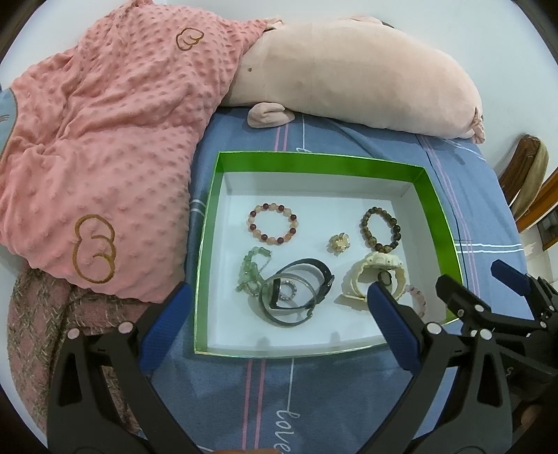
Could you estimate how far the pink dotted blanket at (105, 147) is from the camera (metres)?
0.160 m
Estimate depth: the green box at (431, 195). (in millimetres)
231 mm
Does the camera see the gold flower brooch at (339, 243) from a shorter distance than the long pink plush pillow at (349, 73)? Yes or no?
yes
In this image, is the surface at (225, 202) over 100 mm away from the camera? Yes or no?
yes
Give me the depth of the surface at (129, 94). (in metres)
0.186 m
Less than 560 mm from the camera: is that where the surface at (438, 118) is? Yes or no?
yes
